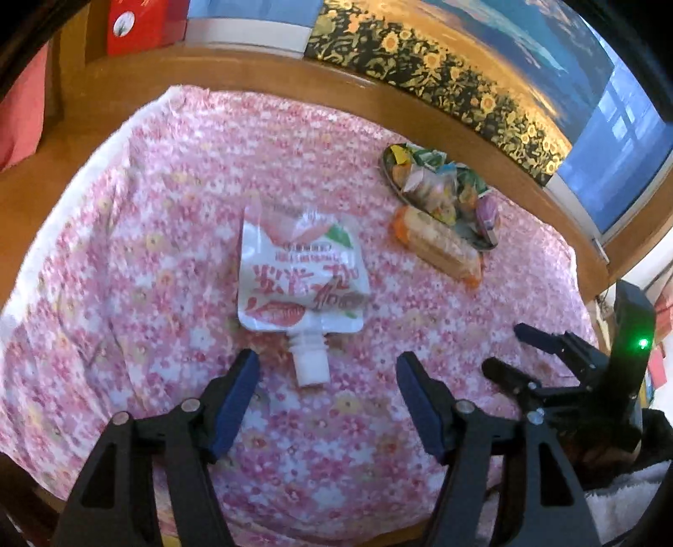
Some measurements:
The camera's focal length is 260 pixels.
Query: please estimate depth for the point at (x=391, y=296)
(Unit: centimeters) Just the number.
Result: 17.4
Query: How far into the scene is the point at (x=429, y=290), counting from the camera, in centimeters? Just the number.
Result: 18.8
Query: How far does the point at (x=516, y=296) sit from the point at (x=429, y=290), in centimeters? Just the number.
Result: 14.4
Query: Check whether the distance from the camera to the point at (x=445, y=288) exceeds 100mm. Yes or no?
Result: yes
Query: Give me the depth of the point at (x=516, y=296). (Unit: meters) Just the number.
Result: 0.233
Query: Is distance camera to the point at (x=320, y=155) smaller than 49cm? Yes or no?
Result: yes
